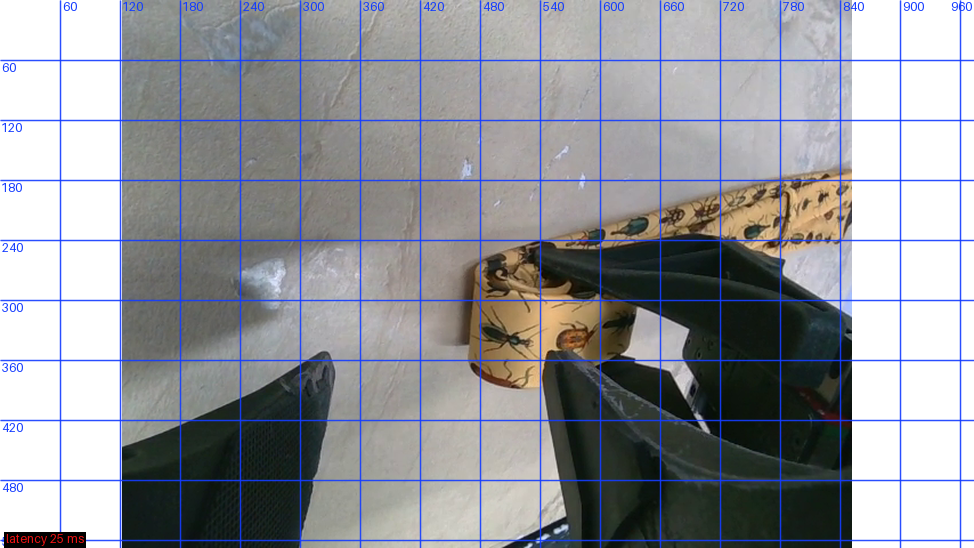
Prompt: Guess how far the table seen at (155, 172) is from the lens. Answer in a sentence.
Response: The table seen at (155, 172) sits about 4.9 inches away.

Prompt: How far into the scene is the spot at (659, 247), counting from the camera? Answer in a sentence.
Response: It's 8.8 inches away.

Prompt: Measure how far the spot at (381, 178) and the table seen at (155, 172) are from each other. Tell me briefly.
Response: Close to 2.6 inches.

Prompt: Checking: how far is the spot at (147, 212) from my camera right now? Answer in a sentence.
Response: That's 5.0 inches.

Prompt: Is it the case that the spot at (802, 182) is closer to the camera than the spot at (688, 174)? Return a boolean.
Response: false

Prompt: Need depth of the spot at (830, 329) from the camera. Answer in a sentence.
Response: The camera is 5.3 inches from the spot at (830, 329).

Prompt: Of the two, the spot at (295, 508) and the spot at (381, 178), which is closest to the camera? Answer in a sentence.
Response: I'd say the spot at (295, 508).

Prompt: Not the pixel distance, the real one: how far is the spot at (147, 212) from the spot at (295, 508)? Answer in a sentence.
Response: I get 3.4 inches.

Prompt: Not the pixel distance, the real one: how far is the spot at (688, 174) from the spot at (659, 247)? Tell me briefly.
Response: About 3.8 inches apart.

